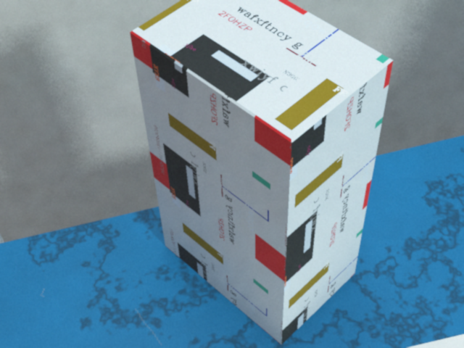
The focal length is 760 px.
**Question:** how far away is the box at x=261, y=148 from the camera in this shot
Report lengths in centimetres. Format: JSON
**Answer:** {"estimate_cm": 30.4}

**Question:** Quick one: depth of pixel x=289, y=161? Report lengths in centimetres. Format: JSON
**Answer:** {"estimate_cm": 29.4}

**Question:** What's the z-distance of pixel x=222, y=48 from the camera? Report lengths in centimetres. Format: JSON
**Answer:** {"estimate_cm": 31.9}

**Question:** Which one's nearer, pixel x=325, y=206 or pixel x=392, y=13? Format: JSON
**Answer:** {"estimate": "pixel x=325, y=206"}

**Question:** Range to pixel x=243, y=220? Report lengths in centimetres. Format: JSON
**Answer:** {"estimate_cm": 35.5}

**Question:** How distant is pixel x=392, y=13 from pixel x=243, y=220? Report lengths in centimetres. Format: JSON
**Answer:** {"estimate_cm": 47.8}

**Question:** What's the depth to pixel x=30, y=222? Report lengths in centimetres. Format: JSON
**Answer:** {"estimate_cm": 85.8}

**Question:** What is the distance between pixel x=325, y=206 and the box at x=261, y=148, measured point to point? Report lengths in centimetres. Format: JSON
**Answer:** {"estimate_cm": 5.8}

